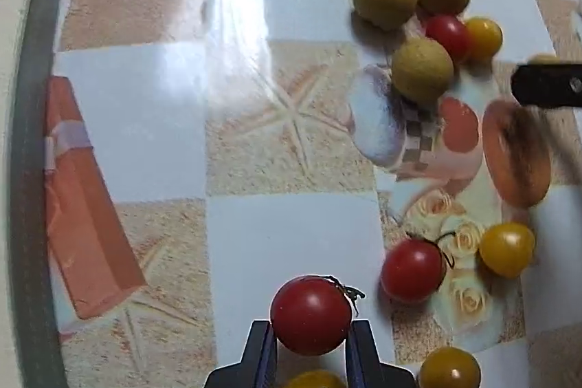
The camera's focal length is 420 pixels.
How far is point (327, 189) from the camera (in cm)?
15.5
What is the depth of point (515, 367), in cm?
15.8
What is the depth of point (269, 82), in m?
0.158
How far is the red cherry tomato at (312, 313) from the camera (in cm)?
11.3
